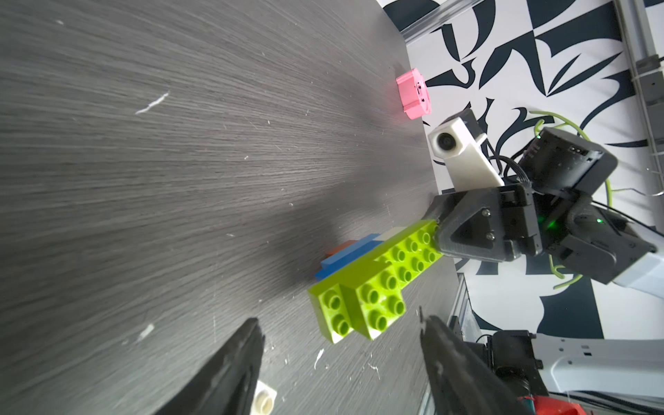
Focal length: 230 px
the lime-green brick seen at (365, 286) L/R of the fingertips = right
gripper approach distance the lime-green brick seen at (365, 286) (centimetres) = 4
